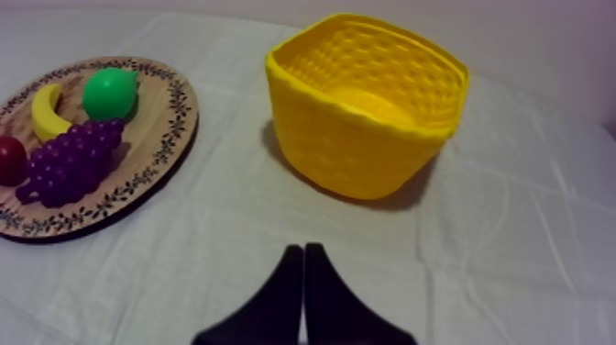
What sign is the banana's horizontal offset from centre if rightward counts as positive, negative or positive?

Negative

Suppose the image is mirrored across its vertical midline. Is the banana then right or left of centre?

Right

